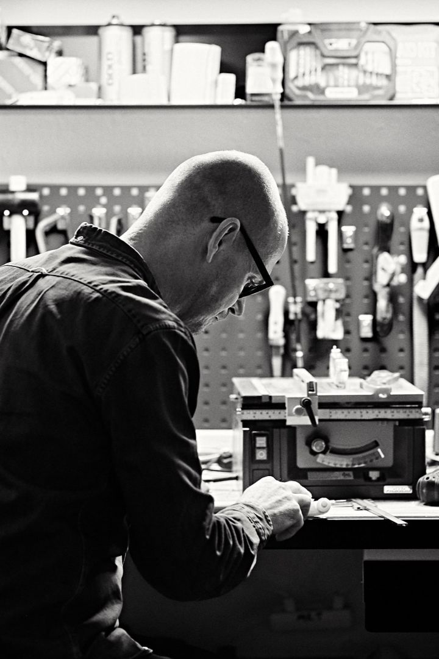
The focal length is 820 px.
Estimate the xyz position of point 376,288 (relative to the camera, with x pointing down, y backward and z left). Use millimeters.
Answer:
(-137, -2742, -527)

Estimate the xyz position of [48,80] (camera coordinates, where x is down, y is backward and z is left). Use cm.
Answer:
(-82, -270, 57)

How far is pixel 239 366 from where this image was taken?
9.38 ft

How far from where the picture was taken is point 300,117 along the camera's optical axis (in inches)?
109

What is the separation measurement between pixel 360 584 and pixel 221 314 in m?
0.81

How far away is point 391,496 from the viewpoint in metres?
1.94

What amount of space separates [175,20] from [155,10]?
8 centimetres

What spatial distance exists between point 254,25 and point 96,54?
1.83 ft

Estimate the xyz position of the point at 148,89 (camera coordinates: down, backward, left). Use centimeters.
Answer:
(-77, -262, 23)

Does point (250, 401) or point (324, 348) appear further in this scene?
point (324, 348)

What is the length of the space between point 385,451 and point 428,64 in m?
1.37

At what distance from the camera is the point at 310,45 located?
2662 mm

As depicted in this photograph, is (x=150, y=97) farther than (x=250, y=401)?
Yes

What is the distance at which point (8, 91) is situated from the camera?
269 cm

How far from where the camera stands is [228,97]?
8.74ft

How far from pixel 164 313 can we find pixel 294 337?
177cm

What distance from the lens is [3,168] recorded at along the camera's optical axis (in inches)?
113

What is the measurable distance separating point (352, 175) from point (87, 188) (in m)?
0.92

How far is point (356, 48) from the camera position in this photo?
104 inches

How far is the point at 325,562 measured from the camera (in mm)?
1862

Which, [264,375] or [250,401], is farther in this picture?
[264,375]
